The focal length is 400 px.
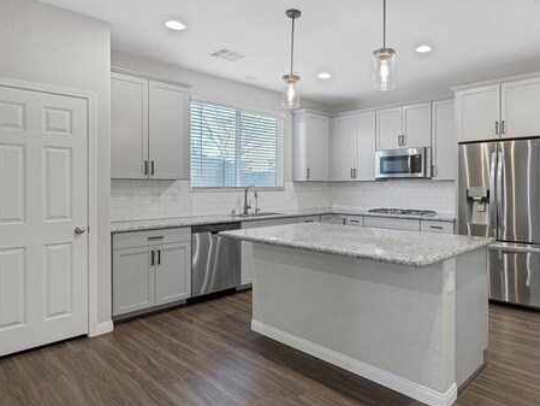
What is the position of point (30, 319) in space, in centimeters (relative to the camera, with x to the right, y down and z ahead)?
(-186, 92, 326)

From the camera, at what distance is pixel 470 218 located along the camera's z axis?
433 centimetres

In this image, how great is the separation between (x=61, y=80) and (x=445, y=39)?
11.2ft

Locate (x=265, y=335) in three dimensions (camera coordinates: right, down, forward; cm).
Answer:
(-3, 113, 338)

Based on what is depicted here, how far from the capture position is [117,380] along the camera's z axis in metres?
2.75

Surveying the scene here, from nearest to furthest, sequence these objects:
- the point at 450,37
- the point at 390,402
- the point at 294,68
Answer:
the point at 390,402 → the point at 450,37 → the point at 294,68

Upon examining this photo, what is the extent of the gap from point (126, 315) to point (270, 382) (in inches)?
75.6

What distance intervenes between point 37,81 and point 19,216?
105cm

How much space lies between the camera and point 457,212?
4.46 metres

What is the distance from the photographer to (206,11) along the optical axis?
10.9 ft

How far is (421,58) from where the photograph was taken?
4.27m

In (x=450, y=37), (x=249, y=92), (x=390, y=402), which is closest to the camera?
(x=390, y=402)

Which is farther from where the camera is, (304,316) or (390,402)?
(304,316)

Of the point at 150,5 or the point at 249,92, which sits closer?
the point at 150,5

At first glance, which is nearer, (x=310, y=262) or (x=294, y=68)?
(x=310, y=262)

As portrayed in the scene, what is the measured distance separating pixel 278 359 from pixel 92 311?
1732 mm

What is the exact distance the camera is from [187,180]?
15.7ft

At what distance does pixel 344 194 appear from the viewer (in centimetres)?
659

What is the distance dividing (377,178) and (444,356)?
3821 mm

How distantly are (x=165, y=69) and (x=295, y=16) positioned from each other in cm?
201

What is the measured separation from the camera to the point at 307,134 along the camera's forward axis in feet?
19.8

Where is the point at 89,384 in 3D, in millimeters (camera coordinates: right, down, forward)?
(-1175, 1195, 2693)

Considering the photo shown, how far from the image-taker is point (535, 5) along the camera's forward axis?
2.95 meters
